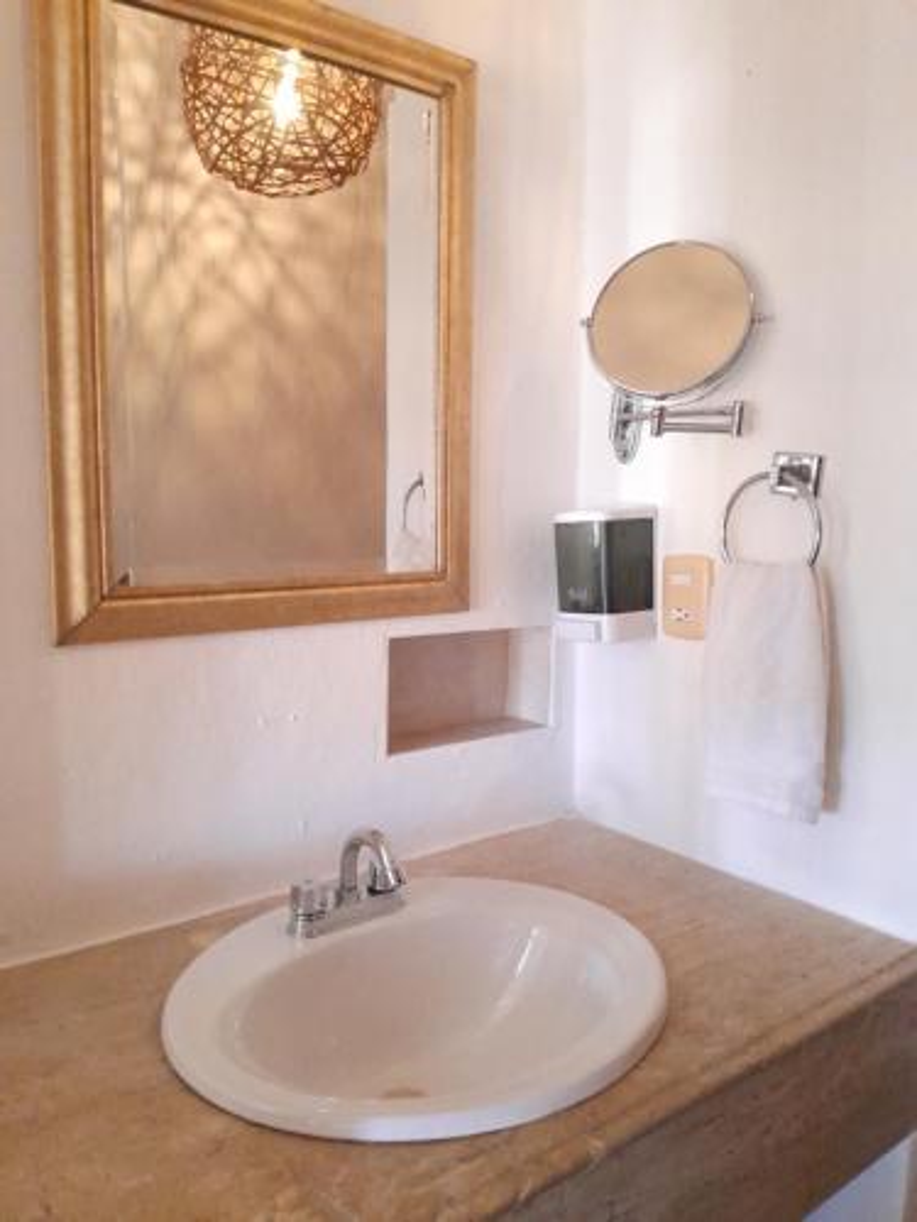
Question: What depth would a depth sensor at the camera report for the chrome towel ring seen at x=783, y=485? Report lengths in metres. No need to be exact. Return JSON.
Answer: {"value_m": 1.7}

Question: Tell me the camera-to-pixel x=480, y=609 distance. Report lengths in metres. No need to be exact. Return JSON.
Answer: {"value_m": 1.9}

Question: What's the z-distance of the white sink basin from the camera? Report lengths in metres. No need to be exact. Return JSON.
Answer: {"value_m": 1.6}

